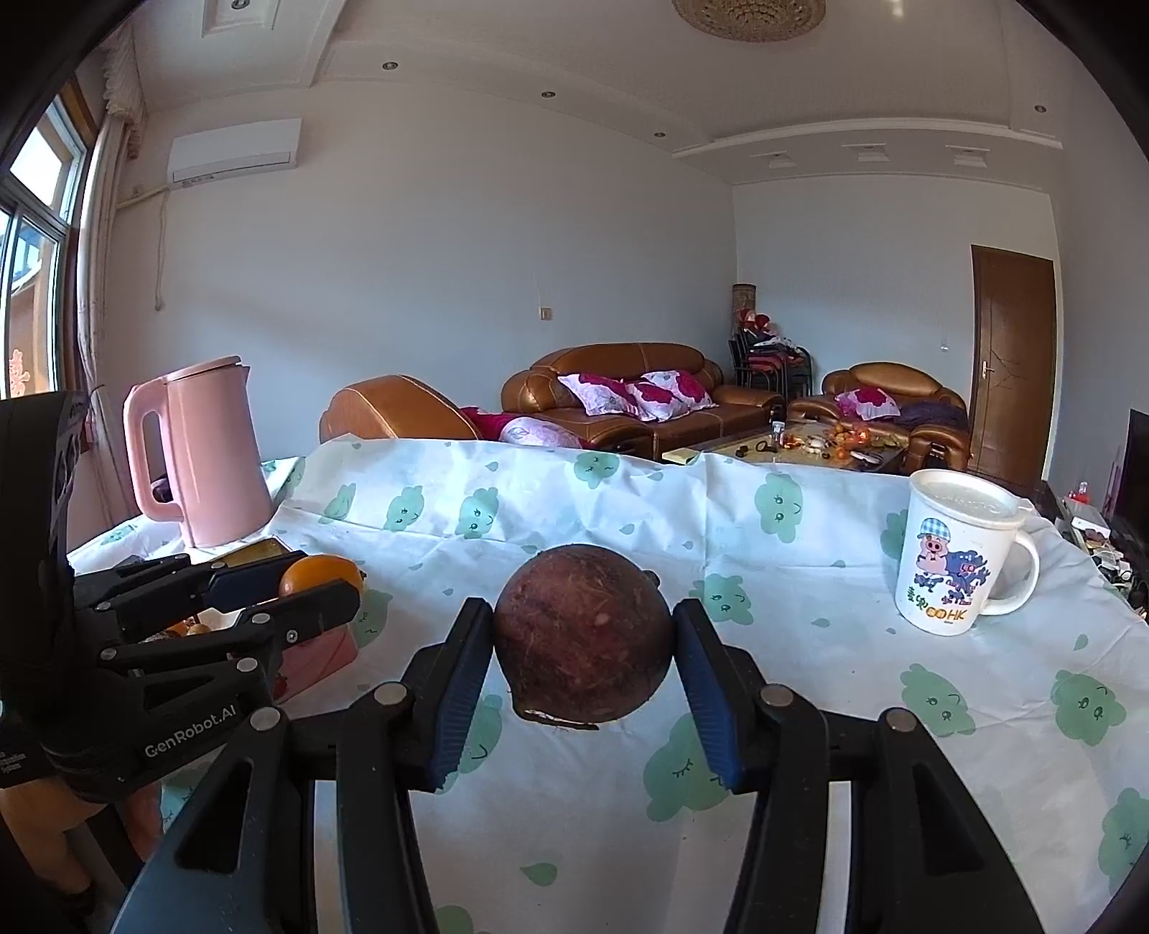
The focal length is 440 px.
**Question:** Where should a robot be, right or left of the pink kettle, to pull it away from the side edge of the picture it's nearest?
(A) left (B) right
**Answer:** B

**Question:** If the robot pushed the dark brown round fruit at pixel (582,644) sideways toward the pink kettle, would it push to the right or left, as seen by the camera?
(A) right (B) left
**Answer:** B

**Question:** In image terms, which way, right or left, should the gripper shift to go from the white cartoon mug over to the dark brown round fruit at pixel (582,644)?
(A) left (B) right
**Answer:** A

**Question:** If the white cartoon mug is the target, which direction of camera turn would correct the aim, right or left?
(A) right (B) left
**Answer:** A

